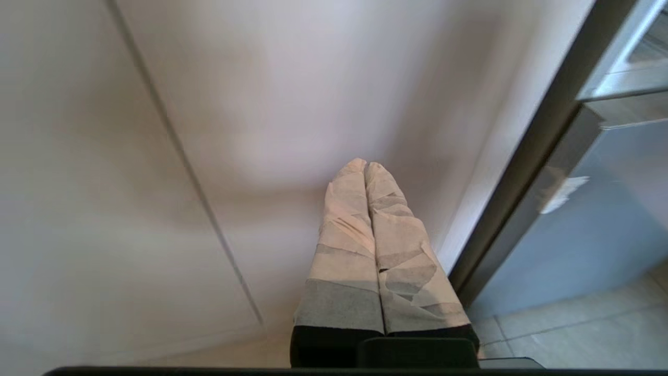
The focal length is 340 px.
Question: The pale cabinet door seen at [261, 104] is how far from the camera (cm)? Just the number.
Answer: 41.6

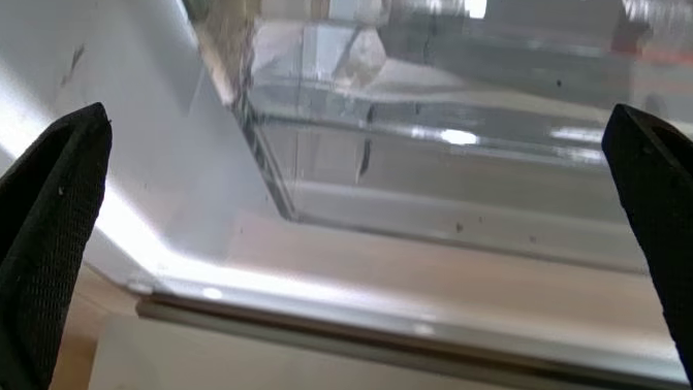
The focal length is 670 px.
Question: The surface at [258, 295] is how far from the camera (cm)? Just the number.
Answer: 26.9

